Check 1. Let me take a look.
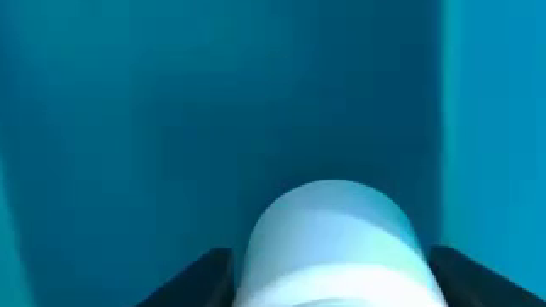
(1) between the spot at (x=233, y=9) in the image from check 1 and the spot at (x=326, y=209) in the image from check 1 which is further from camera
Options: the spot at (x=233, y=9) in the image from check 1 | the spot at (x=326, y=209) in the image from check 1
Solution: the spot at (x=233, y=9) in the image from check 1
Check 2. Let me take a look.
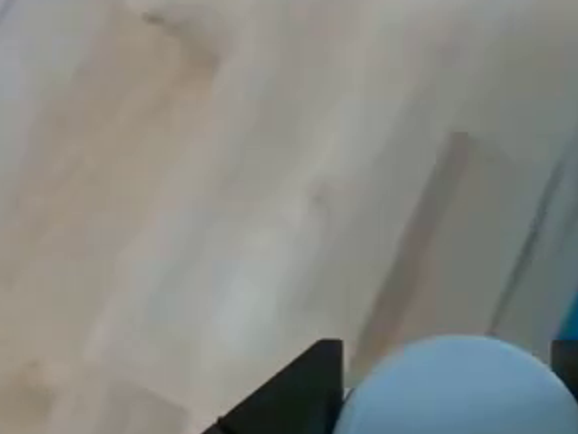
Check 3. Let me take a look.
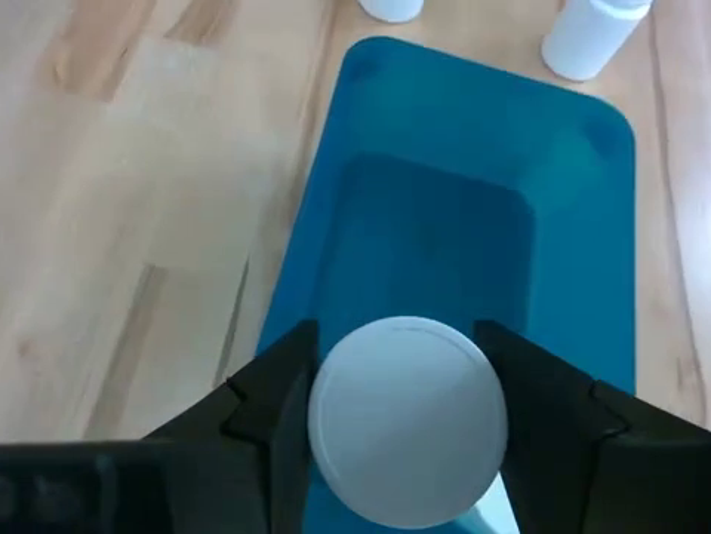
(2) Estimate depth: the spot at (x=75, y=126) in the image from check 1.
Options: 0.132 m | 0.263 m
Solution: 0.132 m
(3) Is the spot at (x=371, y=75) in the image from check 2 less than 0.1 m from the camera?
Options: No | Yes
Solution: No
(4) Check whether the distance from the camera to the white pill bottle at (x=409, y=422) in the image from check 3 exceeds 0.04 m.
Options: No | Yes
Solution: Yes
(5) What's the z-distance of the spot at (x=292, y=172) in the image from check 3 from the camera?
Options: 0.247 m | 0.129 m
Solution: 0.247 m
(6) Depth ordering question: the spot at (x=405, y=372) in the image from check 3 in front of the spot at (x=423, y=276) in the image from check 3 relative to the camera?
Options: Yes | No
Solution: Yes
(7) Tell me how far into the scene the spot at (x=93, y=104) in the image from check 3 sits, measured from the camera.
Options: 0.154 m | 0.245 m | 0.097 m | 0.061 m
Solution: 0.245 m
